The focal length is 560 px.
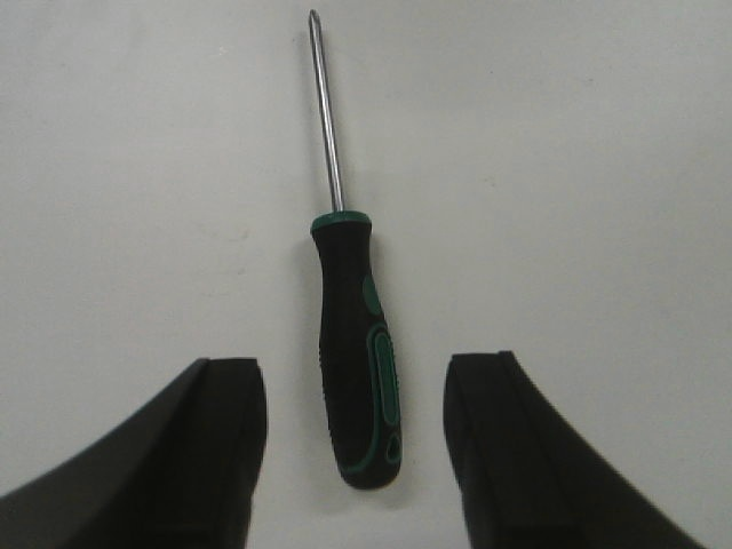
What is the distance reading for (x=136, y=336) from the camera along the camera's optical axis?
254mm

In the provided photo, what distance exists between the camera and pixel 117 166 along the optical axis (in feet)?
0.875

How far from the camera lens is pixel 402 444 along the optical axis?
0.225 metres

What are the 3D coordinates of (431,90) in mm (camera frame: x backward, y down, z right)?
(-271, -76, 37)

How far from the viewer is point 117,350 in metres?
0.253

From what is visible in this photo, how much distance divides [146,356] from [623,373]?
0.689 ft

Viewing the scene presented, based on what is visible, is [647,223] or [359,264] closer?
[359,264]

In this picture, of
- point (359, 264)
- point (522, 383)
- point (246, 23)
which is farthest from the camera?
point (246, 23)

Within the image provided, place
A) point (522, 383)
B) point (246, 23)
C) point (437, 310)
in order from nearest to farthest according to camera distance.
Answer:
point (522, 383), point (437, 310), point (246, 23)

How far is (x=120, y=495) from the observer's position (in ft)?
0.215

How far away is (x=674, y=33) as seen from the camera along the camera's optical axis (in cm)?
27.6

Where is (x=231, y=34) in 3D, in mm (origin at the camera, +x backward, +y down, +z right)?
(-277, -105, -59)

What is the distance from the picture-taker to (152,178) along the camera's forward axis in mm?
265

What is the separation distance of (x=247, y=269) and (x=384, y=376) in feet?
0.268

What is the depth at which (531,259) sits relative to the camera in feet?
0.844

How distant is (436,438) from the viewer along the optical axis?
9.64 inches

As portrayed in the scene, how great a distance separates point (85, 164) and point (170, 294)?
7.5cm

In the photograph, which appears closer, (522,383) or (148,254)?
(522,383)

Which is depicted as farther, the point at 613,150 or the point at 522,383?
the point at 613,150

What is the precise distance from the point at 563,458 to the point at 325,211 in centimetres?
19.3

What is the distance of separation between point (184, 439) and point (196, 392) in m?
0.012

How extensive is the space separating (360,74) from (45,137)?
0.153 meters

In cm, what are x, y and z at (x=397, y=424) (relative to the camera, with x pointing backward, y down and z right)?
(-22.1, 6.9, 1.7)
